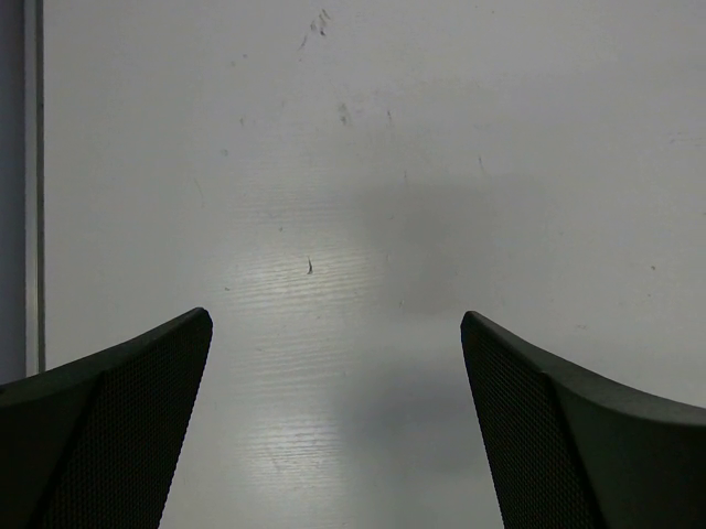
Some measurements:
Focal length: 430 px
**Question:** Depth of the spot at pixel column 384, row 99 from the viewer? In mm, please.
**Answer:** 367

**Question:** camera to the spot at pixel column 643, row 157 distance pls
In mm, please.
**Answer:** 356

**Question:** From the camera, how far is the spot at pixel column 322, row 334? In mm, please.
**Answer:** 343

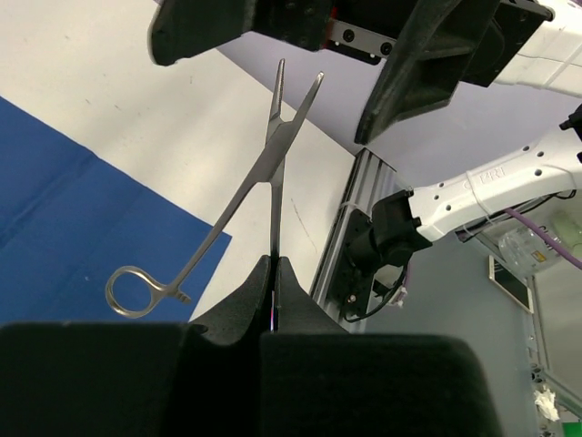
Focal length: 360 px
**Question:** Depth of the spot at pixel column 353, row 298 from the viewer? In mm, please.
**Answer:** 537

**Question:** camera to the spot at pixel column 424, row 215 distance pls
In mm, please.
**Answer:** 459

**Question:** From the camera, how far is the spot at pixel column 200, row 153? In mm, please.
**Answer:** 538

